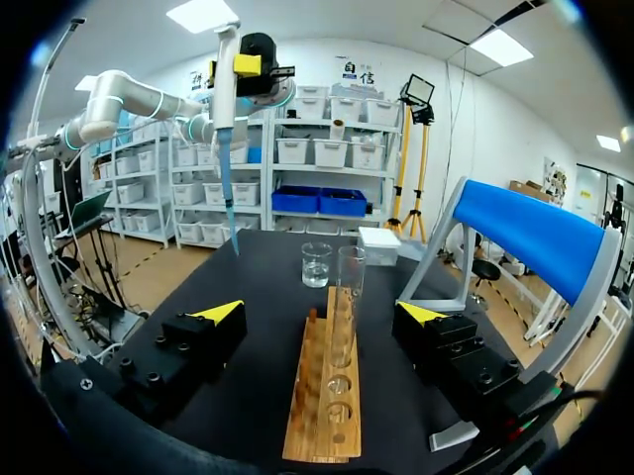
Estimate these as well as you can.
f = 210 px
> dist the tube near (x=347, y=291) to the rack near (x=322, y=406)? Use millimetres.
Around 106 millimetres
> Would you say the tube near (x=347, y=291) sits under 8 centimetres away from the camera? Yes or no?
No
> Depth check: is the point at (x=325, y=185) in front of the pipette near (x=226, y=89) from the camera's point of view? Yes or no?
No
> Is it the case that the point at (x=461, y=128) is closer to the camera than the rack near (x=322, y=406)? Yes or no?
No
